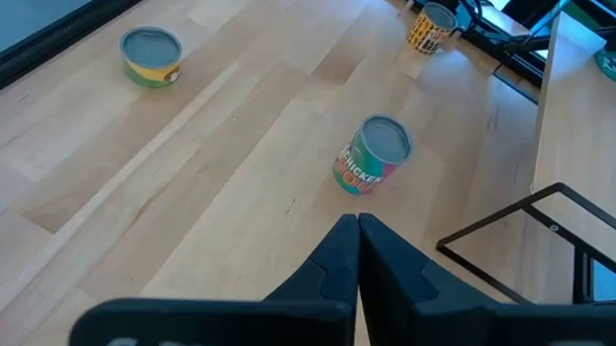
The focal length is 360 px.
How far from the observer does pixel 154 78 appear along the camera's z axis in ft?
1.371

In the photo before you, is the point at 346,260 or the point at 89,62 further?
the point at 89,62

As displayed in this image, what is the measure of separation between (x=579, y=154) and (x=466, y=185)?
15.2 cm

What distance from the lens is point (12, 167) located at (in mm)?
345

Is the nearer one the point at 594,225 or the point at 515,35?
the point at 594,225

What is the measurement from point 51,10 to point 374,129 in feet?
5.242

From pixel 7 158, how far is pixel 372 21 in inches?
21.58

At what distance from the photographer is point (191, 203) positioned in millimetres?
382

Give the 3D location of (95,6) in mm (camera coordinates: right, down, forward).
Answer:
(-258, -203, 439)

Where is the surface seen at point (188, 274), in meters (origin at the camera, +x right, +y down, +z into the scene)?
(-0.114, 0.097, 0.351)

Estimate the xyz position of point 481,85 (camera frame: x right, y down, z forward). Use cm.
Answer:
(31.7, -16.1, 64.2)

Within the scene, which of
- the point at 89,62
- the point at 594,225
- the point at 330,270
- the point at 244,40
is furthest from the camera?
the point at 244,40

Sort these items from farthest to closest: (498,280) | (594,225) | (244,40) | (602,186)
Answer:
(244,40)
(498,280)
(602,186)
(594,225)

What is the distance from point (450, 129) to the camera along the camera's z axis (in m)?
0.560

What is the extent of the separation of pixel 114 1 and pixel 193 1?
103 mm

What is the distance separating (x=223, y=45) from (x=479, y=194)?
42.1 centimetres

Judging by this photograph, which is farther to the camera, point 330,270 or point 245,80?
point 245,80

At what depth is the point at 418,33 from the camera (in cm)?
61.0

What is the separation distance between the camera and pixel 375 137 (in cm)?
39.8

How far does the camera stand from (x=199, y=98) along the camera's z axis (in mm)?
444

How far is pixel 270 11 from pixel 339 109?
19.7 centimetres

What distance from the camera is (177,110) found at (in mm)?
427

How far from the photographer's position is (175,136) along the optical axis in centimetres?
41.1
